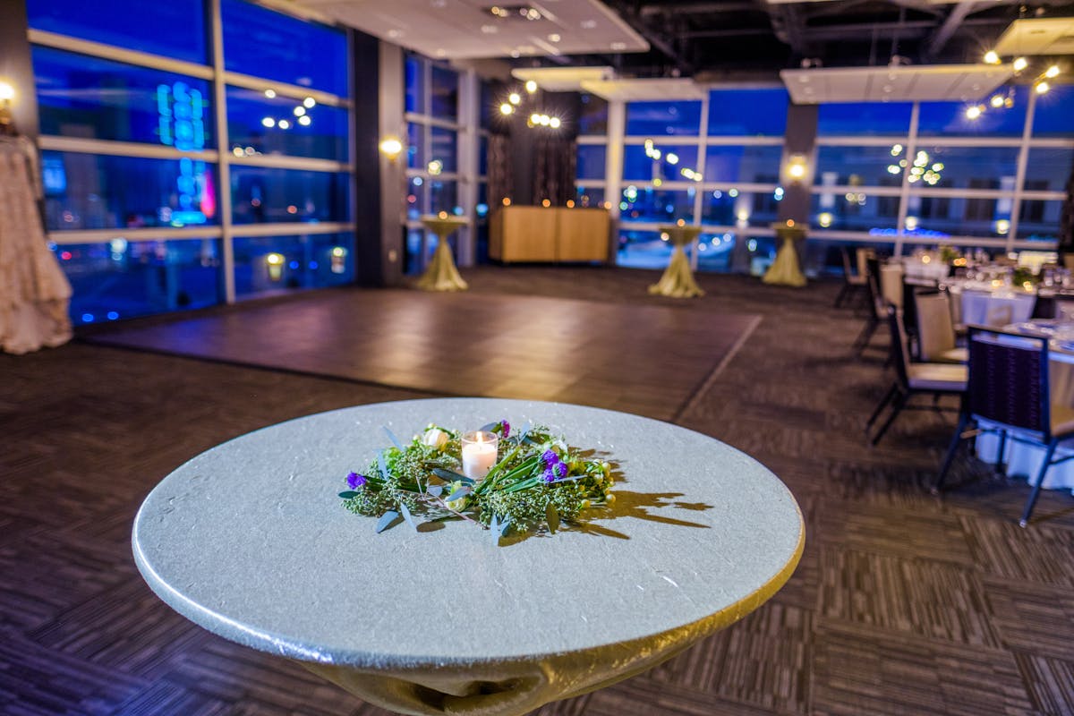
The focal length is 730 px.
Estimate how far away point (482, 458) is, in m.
1.43
